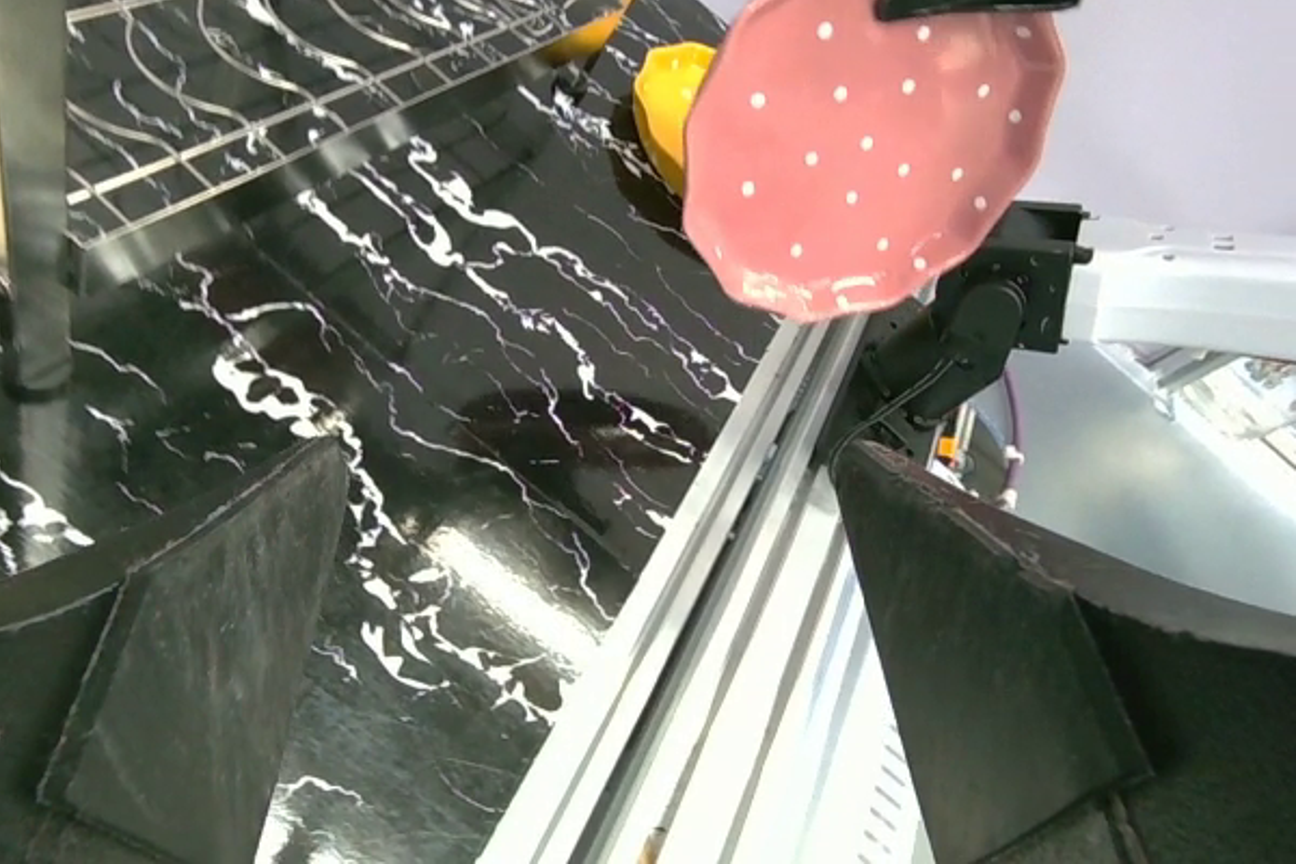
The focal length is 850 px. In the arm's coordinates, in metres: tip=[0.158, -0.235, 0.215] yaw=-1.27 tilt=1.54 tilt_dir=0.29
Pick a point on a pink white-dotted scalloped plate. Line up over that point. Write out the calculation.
Pink white-dotted scalloped plate: at (860, 150)
Where the gripper would land: (328, 737)
Gap right in the picture ≈ 0.170 m
Gap up in the picture ≈ 0.258 m
Picture right, in the arm's axes = (cos(yaw), sin(yaw)) = (cos(-1.27), sin(-1.27)) = (0.296, -0.955)
Picture up, in the arm's axes = (-sin(yaw), cos(yaw)) = (0.955, 0.296)
Move = gap right · picture right + gap up · picture up = 0.170 · (0.296, -0.955) + 0.258 · (0.955, 0.296) = (0.297, -0.086) m
Goal = tip + move = (0.158, -0.235) + (0.297, -0.086) = (0.455, -0.321) m
Distance to move = √(0.297² + (-0.086)²) = 0.309 m
Lined up before the move (within 0.02 m)? 0.309 ≥ 0.02, so no
